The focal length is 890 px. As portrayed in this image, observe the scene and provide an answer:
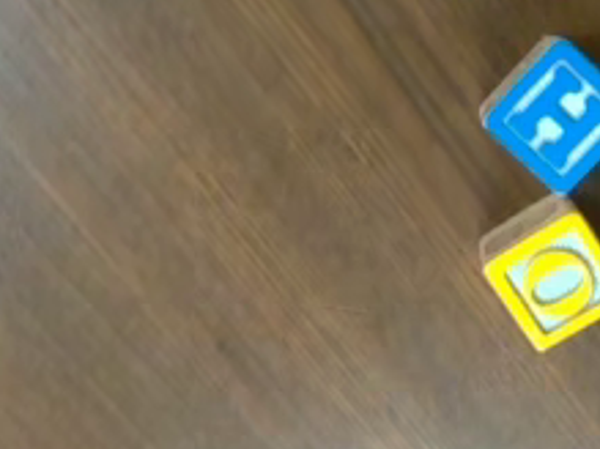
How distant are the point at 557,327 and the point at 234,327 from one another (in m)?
0.105

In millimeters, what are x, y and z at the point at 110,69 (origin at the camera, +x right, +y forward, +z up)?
(-57, 280, 47)

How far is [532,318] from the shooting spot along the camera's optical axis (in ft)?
0.800

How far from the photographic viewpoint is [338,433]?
0.965 ft

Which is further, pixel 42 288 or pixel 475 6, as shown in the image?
pixel 42 288

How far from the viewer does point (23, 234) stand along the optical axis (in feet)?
0.972

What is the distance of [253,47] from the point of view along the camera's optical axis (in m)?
0.271

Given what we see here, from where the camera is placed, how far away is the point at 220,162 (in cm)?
28.0

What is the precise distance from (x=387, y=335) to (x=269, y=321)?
3.8 centimetres

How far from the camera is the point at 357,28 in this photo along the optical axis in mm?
265

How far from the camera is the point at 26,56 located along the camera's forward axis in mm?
283

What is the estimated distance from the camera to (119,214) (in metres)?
0.289

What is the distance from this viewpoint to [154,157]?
0.930 ft

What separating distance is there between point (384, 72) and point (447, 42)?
0.80 inches

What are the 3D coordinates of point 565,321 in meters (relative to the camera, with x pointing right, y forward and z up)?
(0.074, 0.242, -0.027)

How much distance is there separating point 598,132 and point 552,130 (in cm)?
1.2

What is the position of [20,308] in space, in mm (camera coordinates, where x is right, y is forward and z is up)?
(-92, 302, -28)

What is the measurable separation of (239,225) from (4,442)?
0.117 metres

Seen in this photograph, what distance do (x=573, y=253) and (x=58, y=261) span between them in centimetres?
16.4

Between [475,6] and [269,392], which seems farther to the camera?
[269,392]
